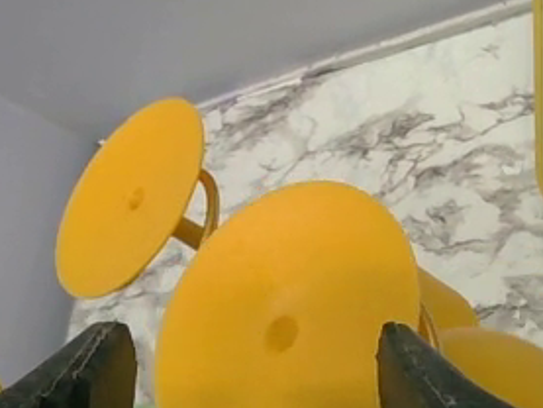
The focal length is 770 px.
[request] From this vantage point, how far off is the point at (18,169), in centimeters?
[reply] 89
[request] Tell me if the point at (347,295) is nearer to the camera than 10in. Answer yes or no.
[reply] Yes.
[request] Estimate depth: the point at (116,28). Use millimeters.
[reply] 733
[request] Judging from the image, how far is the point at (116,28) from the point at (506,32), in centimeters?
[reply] 36
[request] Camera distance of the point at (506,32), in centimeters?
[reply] 60
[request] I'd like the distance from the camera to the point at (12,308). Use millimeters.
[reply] 849
